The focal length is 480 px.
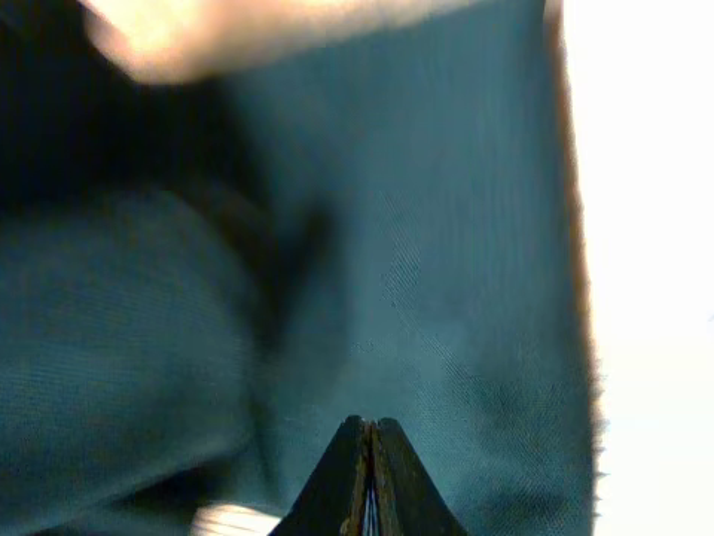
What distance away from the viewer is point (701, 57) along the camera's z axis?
9.9 centimetres

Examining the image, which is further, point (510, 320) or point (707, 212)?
point (510, 320)

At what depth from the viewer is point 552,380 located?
0.132 meters

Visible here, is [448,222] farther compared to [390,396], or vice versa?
[390,396]

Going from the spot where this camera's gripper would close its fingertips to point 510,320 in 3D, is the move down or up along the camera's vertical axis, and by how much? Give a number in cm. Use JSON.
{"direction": "up", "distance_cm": 2.0}

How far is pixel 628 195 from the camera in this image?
0.113 m

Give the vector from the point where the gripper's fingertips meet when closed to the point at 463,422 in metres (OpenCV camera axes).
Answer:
(0.031, 0.014, 0.055)

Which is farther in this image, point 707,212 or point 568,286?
point 568,286

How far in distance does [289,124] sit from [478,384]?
0.105 m

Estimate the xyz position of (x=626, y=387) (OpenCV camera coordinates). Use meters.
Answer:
(0.069, 0.031, 0.121)

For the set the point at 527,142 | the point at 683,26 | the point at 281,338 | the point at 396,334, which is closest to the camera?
the point at 683,26

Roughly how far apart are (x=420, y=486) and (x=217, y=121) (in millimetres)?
155

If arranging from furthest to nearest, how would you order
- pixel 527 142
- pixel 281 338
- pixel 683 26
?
pixel 281 338, pixel 527 142, pixel 683 26

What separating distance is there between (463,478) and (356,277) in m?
0.073

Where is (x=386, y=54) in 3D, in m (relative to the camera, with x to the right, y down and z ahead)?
(0.009, -0.063, 0.140)

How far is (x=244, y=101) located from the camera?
0.173 meters

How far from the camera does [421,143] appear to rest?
139 mm

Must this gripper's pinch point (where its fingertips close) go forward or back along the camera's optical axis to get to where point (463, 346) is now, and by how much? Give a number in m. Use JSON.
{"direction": "forward", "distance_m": 0.050}

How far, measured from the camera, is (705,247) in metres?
0.106

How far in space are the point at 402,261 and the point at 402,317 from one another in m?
0.018

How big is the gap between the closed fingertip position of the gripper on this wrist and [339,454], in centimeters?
2.2

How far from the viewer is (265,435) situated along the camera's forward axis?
19.1 cm

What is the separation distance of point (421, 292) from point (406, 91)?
0.060m

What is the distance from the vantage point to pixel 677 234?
10.8 cm

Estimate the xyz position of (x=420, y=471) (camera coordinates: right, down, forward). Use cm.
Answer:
(0.9, 2.9, 6.9)

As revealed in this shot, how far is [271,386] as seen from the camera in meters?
0.184

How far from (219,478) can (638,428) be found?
0.161m
